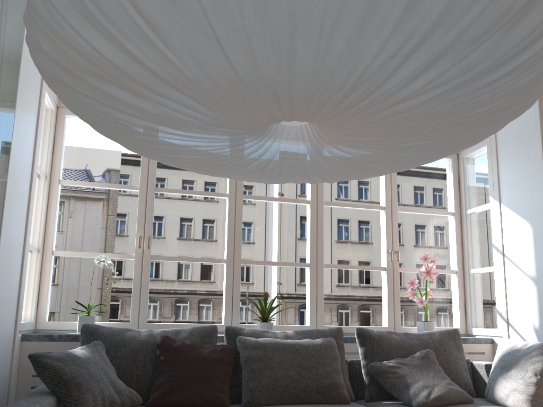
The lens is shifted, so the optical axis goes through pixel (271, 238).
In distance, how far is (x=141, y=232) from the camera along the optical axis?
353 cm

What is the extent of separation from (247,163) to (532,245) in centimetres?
275

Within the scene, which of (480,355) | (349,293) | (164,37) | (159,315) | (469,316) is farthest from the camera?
(159,315)

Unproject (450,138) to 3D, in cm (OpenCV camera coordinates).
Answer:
(52, -29, 137)

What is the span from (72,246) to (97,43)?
61281 millimetres

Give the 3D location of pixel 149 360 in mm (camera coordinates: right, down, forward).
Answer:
(-713, 711, 2735)

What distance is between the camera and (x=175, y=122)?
1253 mm

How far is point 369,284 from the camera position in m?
52.2

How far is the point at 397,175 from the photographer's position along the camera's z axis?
53348 mm

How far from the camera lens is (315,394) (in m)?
2.76

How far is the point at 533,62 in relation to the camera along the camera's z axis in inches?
42.1

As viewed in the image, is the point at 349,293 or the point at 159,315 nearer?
the point at 349,293

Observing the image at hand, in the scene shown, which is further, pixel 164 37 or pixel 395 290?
pixel 395 290

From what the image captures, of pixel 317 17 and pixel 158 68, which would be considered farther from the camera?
pixel 158 68

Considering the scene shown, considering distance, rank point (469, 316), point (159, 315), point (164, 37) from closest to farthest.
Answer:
point (164, 37)
point (469, 316)
point (159, 315)

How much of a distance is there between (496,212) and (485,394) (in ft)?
5.00

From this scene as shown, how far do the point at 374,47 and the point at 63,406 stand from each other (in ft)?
7.02

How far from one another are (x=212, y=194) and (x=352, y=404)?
74.2 inches

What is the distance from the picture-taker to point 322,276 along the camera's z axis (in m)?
3.83

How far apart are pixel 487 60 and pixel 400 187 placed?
54.2 m

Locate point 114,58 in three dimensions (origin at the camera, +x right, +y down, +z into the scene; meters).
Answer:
(-0.34, -0.40, 1.03)

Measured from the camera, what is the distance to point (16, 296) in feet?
9.09

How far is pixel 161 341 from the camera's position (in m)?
2.78
